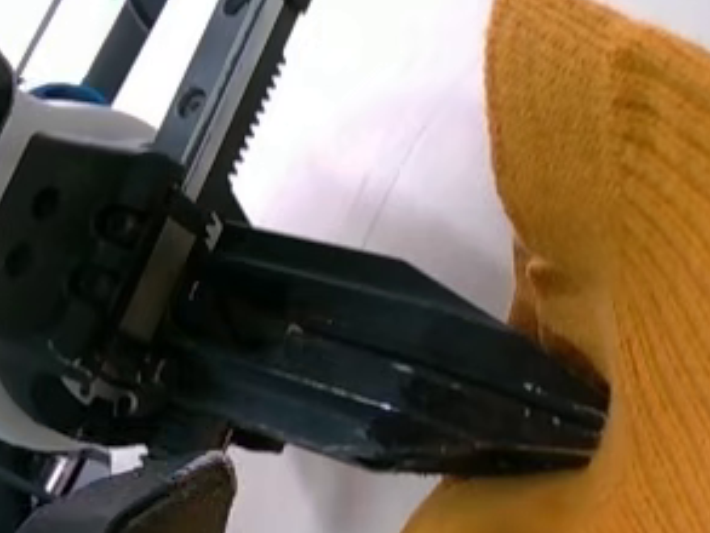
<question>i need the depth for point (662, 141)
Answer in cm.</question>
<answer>7.7 cm</answer>
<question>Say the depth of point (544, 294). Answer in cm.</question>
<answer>12.0 cm</answer>
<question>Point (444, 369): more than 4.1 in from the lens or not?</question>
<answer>Yes</answer>
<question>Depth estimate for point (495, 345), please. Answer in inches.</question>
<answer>5.1 in</answer>
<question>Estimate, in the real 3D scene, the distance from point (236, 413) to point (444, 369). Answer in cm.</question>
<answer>3.7 cm</answer>
